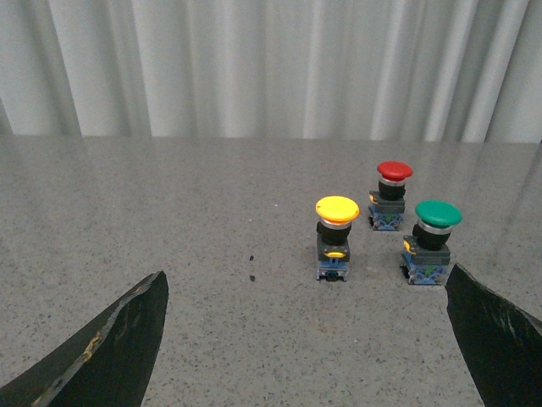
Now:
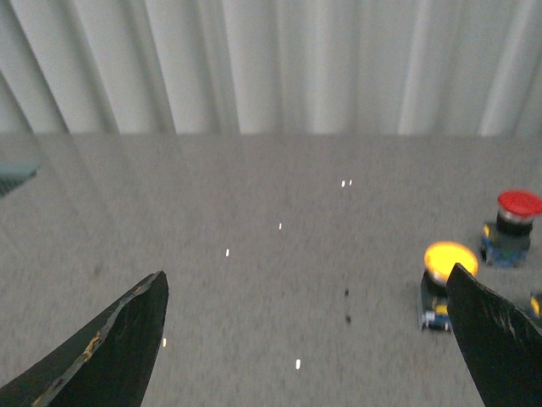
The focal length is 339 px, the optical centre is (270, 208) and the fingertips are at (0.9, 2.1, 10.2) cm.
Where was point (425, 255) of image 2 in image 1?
[317, 205]
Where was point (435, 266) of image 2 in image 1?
[326, 215]
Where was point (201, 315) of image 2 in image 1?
[99, 287]
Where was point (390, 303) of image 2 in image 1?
[292, 262]
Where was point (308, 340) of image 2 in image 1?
[213, 297]
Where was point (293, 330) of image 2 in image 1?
[198, 291]
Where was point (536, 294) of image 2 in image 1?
[407, 237]
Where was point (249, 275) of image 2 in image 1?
[154, 251]
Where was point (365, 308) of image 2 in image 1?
[268, 268]
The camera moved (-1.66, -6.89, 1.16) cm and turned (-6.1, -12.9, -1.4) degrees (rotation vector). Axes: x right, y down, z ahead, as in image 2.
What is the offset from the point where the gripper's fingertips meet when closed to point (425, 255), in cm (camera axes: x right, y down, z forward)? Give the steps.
Same point in image 1: (317, 205)
Lens distortion: small
With the camera's turn undone = (317, 205) rotated by (6.1, 12.9, 1.4) degrees = (400, 170)
Shift in y = 170 - 255 = -85 px
Pixels from centre = 170 - 208 = -38 px
Depth = (focal length * move down - pixels from centre * move ahead) / shift = (339 * (-6.89) - (-38) * 1.16) / (-85) = (-2335.71 - (-44.08)) / (-85) = -2291.63 / (-85) = 27.0 cm
Right of the camera = (x - centre x) * depth / focal length = (425 - 270) * 27.0 / 339 = 12.3 cm
Down from the camera = (y - centre y) * depth / focal length = (255 - 208) * 27.0 / 339 = 3.7 cm
From the fingertips = (right, down, depth) - fingertips = (12.3, 3.7, 27.0) - (0.9, 2.1, 10.2) = (11.4, 1.6, 16.8) cm
Would the fingertips close on that exact spot? no
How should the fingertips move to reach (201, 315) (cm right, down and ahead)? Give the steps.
Same point in image 1: (99, 287)
Lens distortion: small
With the camera's turn undone = (99, 287) rotated by (6.1, 12.9, 1.4) degrees = (187, 242)
Shift in y = 242 - 315 = -73 px
Pixels from centre = 242 - 208 = 34 px
Depth = (focal length * move down - pixels from centre * move ahead) / shift = (339 * (-6.89) - 34 * 1.16) / (-73) = (-2335.71 - 39.44) / (-73) = -2375.15 / (-73) = 32.5 cm
Right of the camera = (x - centre x) * depth / focal length = (201 - 270) * 32.5 / 339 = -6.6 cm
Down from the camera = (y - centre y) * depth / focal length = (315 - 208) * 32.5 / 339 = 10.3 cm
From the fingertips = (right, down, depth) - fingertips = (-6.6, 10.3, 32.5) - (0.9, 2.1, 10.2) = (-7.5, 8.2, 22.3) cm
Would the fingertips close on that exact spot? no
